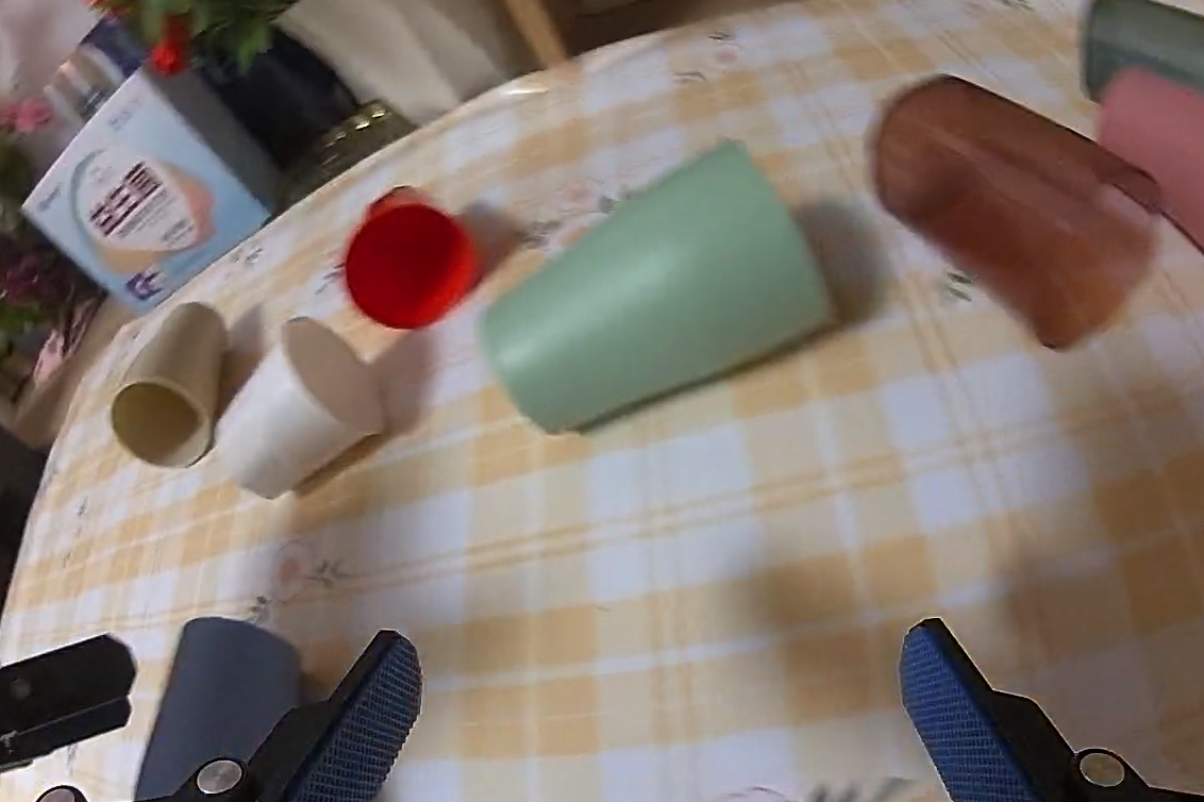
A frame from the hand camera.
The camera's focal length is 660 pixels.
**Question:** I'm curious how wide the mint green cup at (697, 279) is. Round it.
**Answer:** 6 cm, roughly.

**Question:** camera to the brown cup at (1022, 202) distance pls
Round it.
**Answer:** It's roughly 16 cm from the lens.

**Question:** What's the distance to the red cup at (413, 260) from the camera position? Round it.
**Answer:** 31 cm, roughly.

